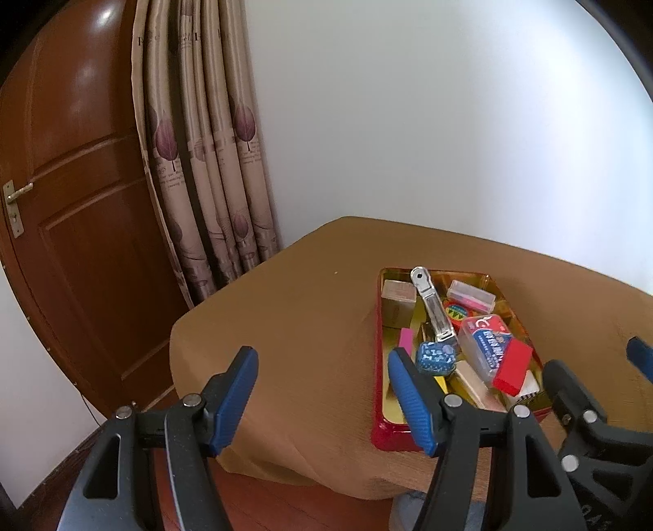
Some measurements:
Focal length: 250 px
The length of the tan cube at <398, 295> is about 0.05 metres.
Looking at the red block at <509, 380> and the tan cube at <398, 295>, what sits nearer the lens is the red block.
To grasp the tan cube at <398, 295>, the gripper must open about 0.04 metres.
